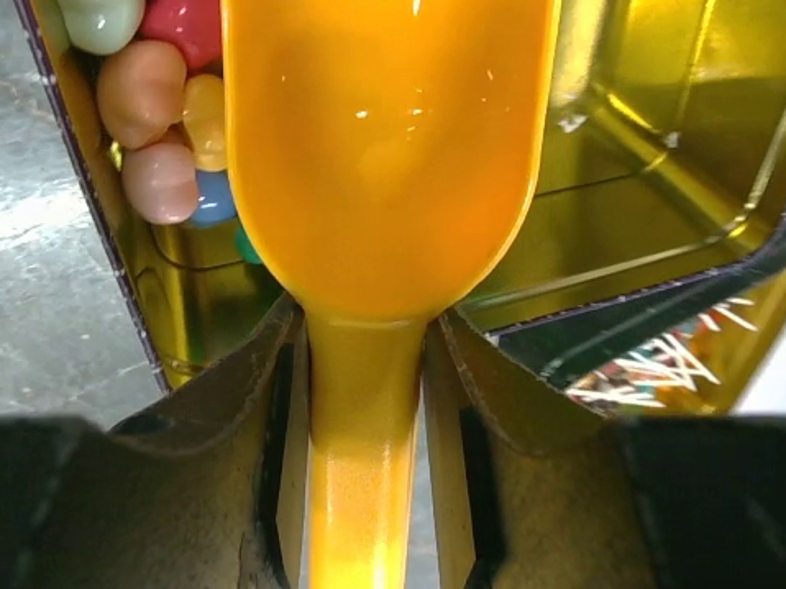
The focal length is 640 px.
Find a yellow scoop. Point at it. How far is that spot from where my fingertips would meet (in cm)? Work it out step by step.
Where the fingertips would meet: at (369, 301), depth ≈ 14.9 cm
Yellow scoop: at (381, 128), depth ≈ 12.8 cm
Forward = object depth - fingertip depth = 12.8 - 14.9 = -2.1 cm
Right of the fingertips ≈ 0.3 cm
Down from the fingertips ≈ -3.7 cm
Distance = √(forward² + right² + down²) = √((-2.1)² + 0.3² + (-3.7)²) = 4.3 cm
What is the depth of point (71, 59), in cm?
11.0
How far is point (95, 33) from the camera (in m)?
0.12
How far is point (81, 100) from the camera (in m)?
0.11
